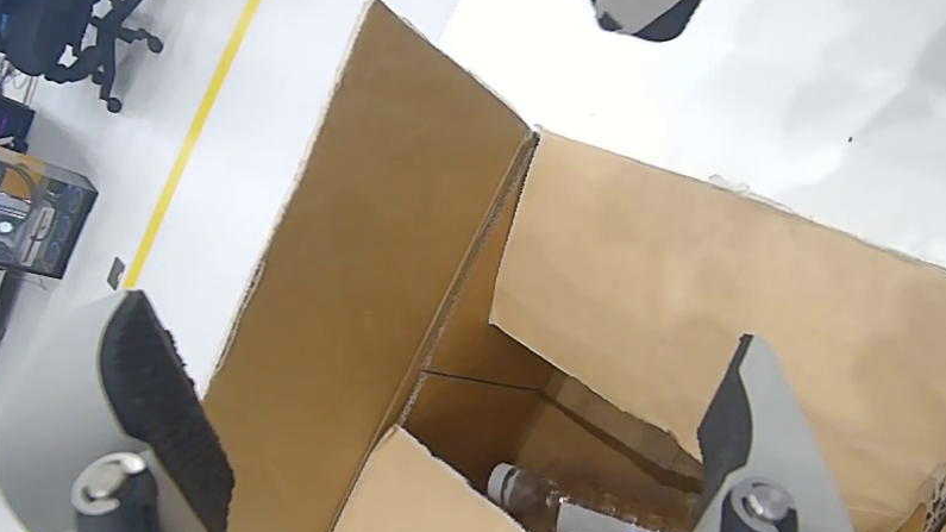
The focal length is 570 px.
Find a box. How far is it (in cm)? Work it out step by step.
Pixel: (26, 210)
Edges: (2, 267), (41, 161)
Apparent size = sqrt((41 - 2)**2 + (267 - 161)**2) = 113 px
Physical size ~ 51.2 cm
Depth = focal length * physical size / apparent size = 570 * 51.2 / 113 = 258.3 cm
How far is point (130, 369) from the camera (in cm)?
9.0
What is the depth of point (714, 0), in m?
0.437
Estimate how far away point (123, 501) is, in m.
0.074
